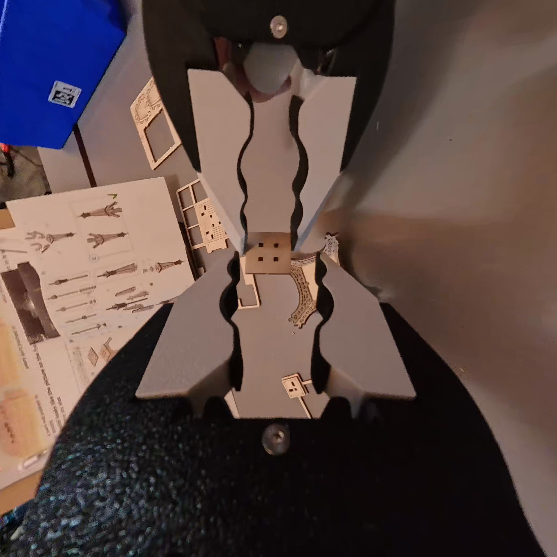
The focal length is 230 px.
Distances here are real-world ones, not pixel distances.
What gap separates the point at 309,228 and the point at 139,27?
1.170ft

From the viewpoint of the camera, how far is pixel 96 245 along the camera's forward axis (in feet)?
0.906

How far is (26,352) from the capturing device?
0.913 ft

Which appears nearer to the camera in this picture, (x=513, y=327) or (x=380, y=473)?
(x=380, y=473)

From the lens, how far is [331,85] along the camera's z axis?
0.102 m

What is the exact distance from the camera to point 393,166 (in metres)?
0.184

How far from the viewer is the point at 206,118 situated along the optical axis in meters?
0.103

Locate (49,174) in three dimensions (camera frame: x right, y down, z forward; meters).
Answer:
(-0.464, -0.211, 0.474)

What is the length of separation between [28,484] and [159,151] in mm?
430

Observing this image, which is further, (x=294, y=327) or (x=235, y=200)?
(x=294, y=327)

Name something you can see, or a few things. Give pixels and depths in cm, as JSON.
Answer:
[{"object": "blue box", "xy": [51, 69], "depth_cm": 30.0}]

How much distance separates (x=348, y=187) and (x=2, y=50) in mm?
415

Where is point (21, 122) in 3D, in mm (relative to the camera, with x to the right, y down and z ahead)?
(-388, -235, 353)

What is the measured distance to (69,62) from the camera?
302 mm

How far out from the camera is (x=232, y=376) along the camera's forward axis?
2.83 inches

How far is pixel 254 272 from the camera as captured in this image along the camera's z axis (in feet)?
0.533

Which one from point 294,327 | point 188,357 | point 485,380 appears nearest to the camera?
point 188,357

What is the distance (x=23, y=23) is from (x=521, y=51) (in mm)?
449
